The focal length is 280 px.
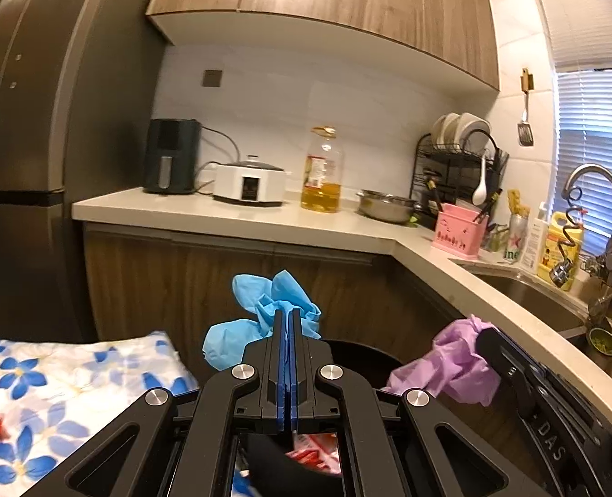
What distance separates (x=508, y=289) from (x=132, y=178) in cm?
149.3

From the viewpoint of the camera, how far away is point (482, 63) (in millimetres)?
853

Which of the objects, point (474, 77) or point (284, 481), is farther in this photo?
point (474, 77)

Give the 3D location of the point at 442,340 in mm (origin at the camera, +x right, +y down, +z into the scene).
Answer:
(101, 67, 178)

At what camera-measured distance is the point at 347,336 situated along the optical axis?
876 millimetres

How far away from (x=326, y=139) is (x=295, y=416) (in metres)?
1.075

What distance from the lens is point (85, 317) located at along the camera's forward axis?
0.700m

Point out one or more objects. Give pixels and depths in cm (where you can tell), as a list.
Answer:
- crumpled blue glove (259, 316)
- oil bottle (323, 171): 103.5 cm
- air fryer (171, 157): 89.3 cm
- fridge (41, 143)
- black trash bin (364, 361): 37.9 cm
- cooker (250, 184): 91.6 cm

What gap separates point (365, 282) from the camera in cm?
82.3

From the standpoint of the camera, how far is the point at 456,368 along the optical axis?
148mm

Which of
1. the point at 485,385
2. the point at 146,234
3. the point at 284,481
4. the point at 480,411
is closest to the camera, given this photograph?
the point at 485,385

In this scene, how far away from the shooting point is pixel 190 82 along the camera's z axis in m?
1.047

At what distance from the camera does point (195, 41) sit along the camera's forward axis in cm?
95.9

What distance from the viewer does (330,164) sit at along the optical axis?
1.045 meters

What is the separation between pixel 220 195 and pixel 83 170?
1.647 ft

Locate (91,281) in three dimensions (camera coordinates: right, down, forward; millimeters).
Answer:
(-695, 109, 699)

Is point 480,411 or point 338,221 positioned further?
point 338,221

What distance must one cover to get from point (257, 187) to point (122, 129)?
0.600m
